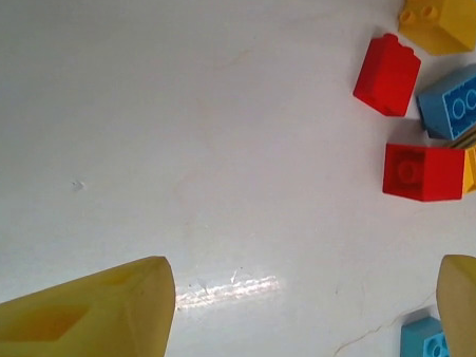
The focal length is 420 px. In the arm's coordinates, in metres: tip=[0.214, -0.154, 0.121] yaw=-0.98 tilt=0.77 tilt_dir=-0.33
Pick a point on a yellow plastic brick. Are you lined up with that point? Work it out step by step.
Yellow plastic brick: pixel (439, 18)
Spot straight below the gripper: (154, 203)
Gap right in the picture ≈ 0.153 m
Gap up in the picture ≈ 0.092 m
Picture right, in the arm's axes = (cos(yaw), sin(yaw)) = (cos(-0.98), sin(-0.98)) = (0.557, -0.830)
Picture up, in the arm's axes = (-sin(yaw), cos(yaw)) = (0.830, 0.557)
Move = gap right * picture right + gap up * picture up = 0.153 * (0.557, -0.830) + 0.092 * (0.830, 0.557) = (0.162, -0.076) m
New position = tip + move = (0.214, -0.154) + (0.162, -0.076) = (0.376, -0.230) m
Distance to move = sqrt(0.162^2 + (-0.076)^2) = 0.179 m
Lined up (within 0.02 m)? 0.179 >= 0.02, so no
